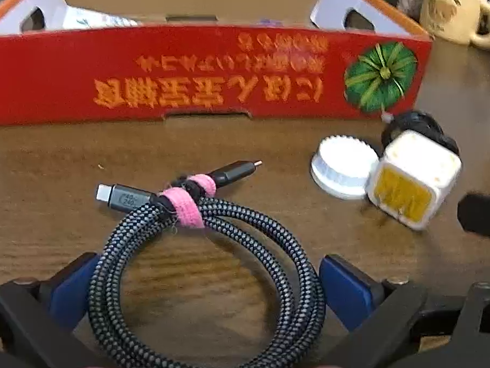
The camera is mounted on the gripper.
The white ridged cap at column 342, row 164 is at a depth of 219 millimeters.
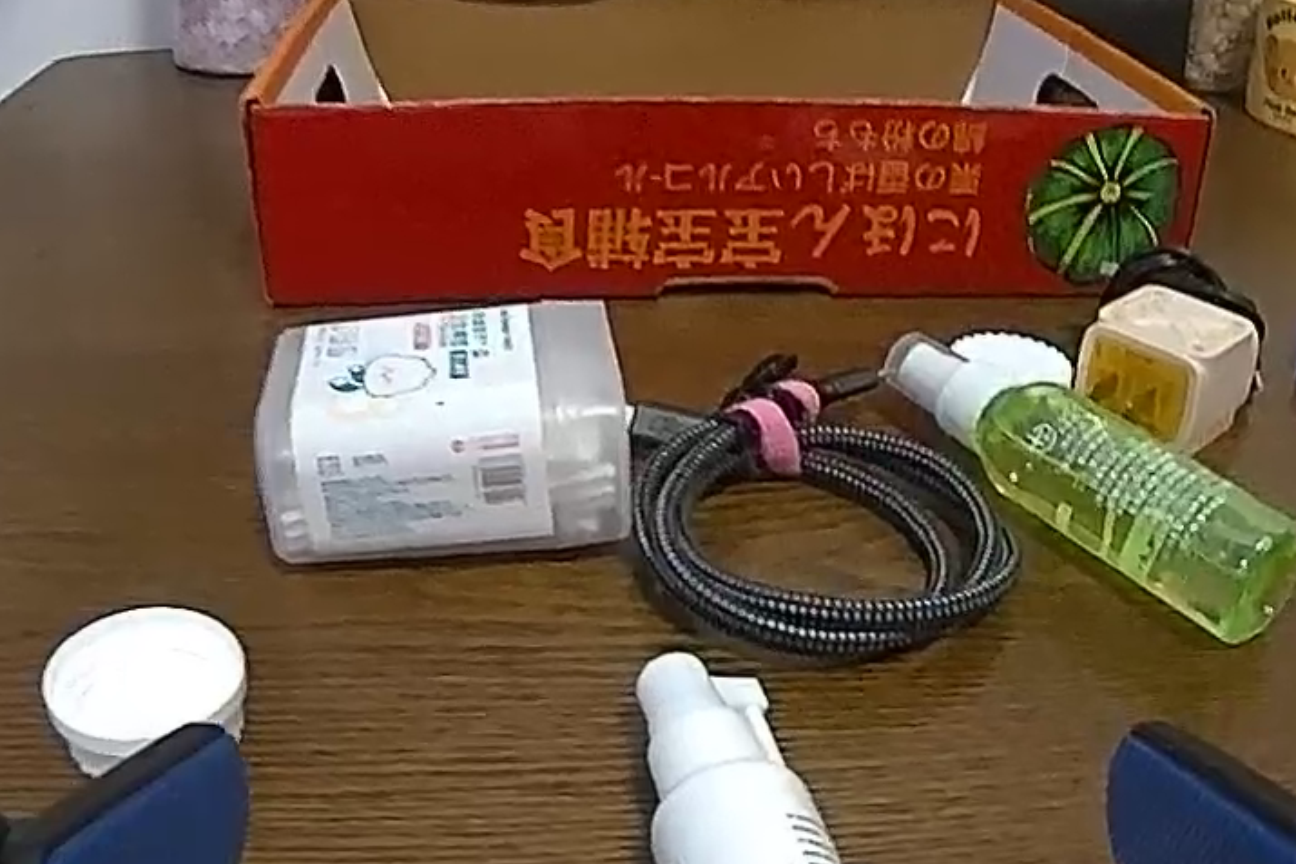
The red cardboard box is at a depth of 419 millimeters.
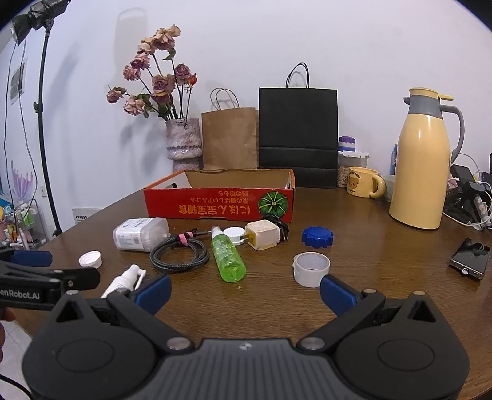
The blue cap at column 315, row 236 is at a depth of 358 millimeters.
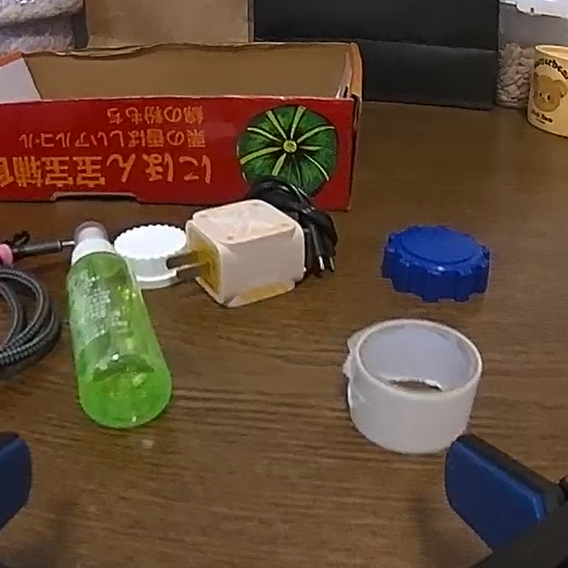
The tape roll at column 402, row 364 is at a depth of 229 millimeters.
